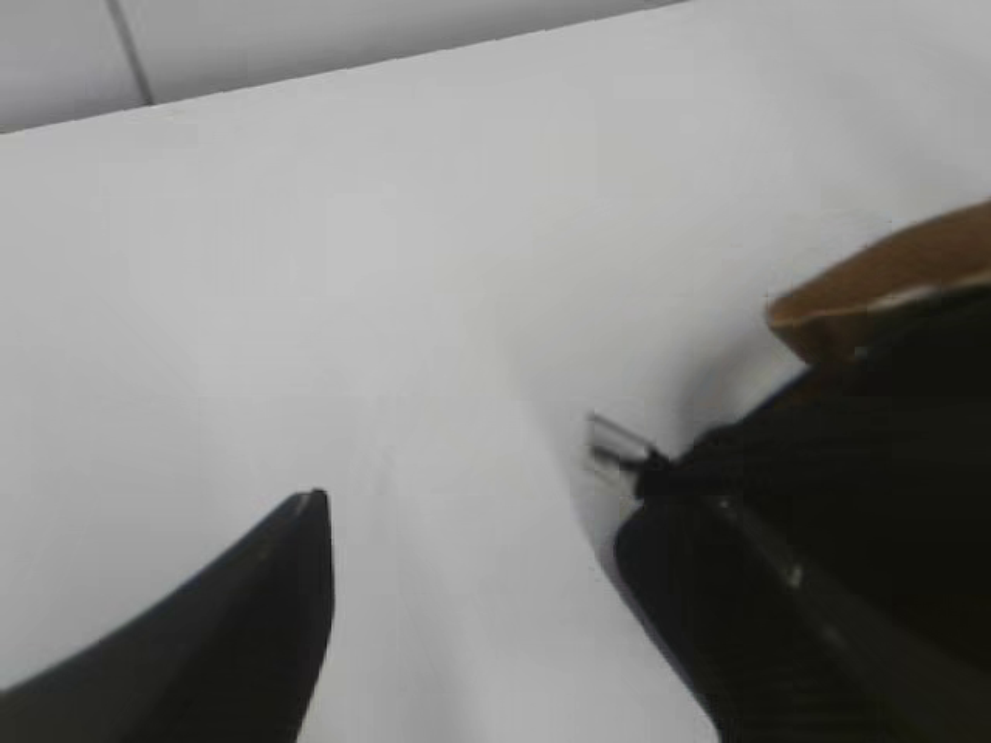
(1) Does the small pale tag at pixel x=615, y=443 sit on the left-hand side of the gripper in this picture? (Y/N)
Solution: N.
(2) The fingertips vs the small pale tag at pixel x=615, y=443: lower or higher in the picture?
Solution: Lower.
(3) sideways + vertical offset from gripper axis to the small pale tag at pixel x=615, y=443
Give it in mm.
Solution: 47 right, 81 down
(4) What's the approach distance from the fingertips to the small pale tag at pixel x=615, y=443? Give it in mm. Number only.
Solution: 194
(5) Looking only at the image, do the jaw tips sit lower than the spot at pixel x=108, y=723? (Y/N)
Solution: N.
